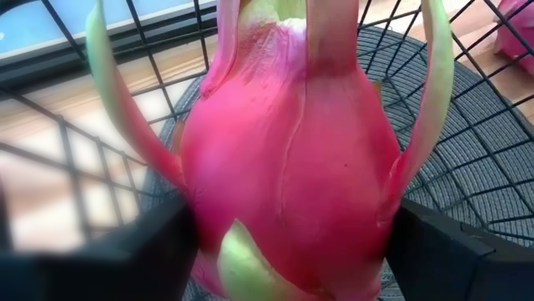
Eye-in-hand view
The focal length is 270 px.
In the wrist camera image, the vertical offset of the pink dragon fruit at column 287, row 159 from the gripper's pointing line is 2.9 centimeters up.
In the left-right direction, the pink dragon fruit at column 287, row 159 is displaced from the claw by 0.5 centimeters to the left.
